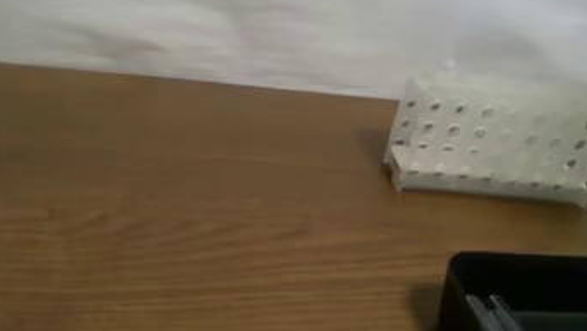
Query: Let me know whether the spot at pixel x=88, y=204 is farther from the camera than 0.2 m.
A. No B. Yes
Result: B. Yes
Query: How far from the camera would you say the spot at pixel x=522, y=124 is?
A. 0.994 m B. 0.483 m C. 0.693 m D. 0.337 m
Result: B. 0.483 m
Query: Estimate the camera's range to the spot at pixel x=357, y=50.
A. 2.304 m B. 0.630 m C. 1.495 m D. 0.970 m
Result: B. 0.630 m
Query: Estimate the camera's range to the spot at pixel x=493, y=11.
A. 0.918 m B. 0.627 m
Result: B. 0.627 m
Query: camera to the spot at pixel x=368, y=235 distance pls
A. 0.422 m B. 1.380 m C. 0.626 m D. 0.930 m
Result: A. 0.422 m
